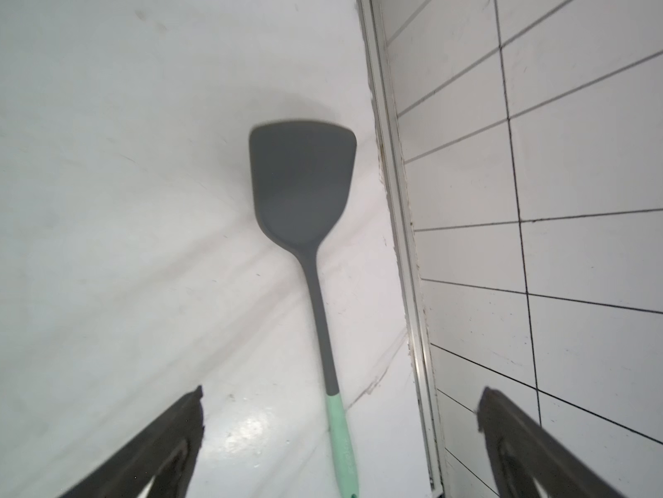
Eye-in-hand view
Q: distance from the handle located at (342,431) to the surface at (244,111)? (in m)
A: 0.264 meters
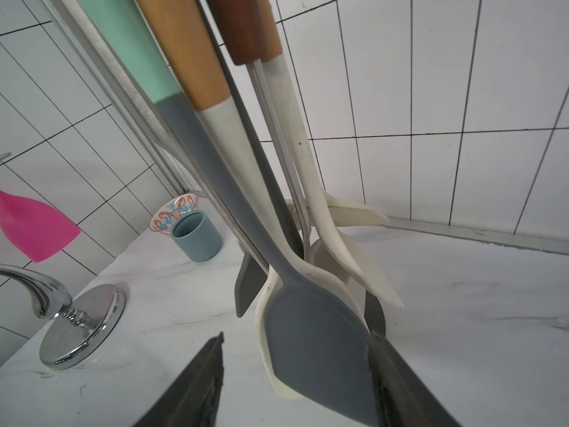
Q: distance from the surface at (36,65) to the surface at (190,230)? (in m)
A: 0.451 meters
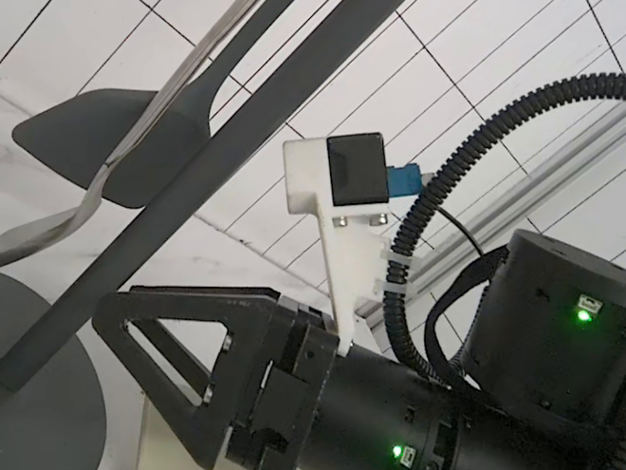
Q: distance from the surface at (295,361) to the surface at (74,75)? (in m)
A: 0.414 meters
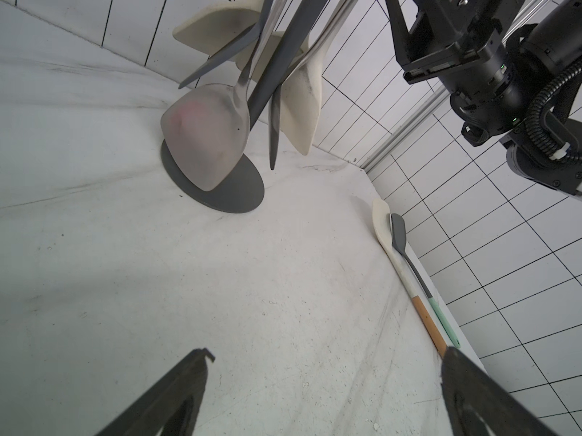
Q: distance from the kitchen utensil rack located at (235,197) to the surface at (240,100)? (in m)
A: 0.115 meters
